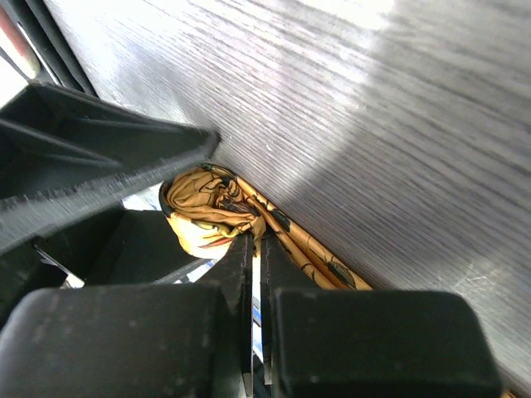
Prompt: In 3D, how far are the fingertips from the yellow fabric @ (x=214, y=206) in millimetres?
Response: 25 mm

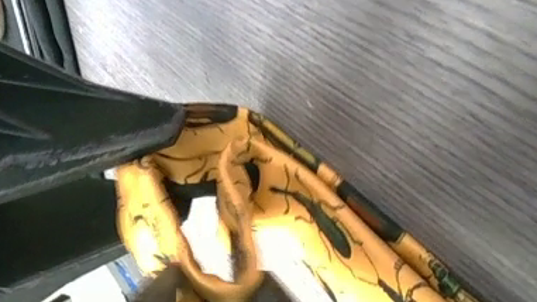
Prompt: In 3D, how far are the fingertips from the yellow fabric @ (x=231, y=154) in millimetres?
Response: 35 mm

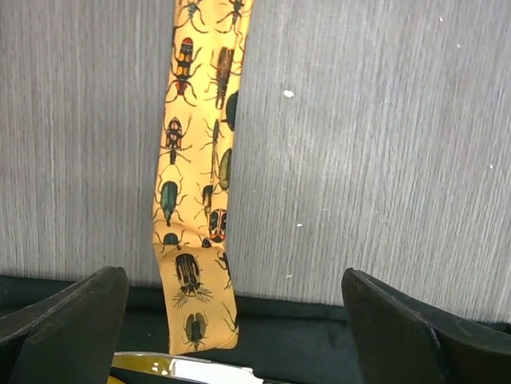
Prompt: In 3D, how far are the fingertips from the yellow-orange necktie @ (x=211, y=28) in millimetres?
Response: 148 mm

